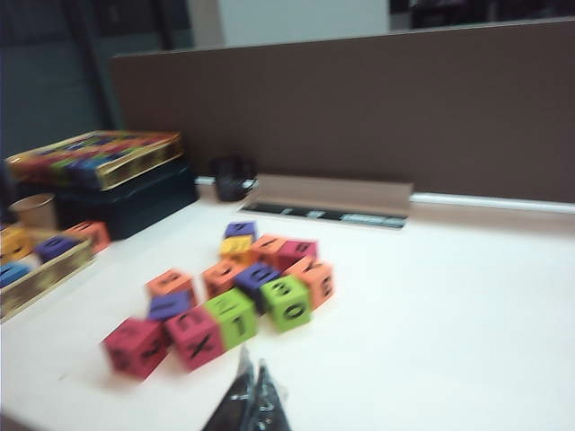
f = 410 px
The spot at x=544, y=247 and the scattered letter blocks at x=235, y=294: which is further from the camera? Tell me briefly. Answer: The spot at x=544, y=247 is further.
Which of the spot at x=350, y=264 or the spot at x=265, y=301 is the shorter distance from the camera? Tell me briefly. Answer: Pretty sure it's the spot at x=265, y=301.
Distance of the spot at x=240, y=249 from the lens? Tell me briefly. Answer: About 66.9 cm.
Estimate the distance that separates the spot at x=265, y=301 and the scattered letter blocks at x=235, y=294. Tell me briefly. Answer: About 4.1 cm, straight-line.
Range to the spot at x=305, y=323? Tell me briefly. Answer: Estimated at 56.0 cm.
Distance between the spot at x=514, y=294 and the spot at x=240, y=249 please
Tell me briefly. Answer: Roughly 41.1 cm in a straight line.
Distance from the spot at x=101, y=361 to the spot at x=544, y=247? Tell me briefly. Answer: Roughly 69.1 cm.
How far apart, point to point, are the spot at x=305, y=323 and the spot at x=350, y=264? Tell me briefly. Answer: Just about 16.2 cm.
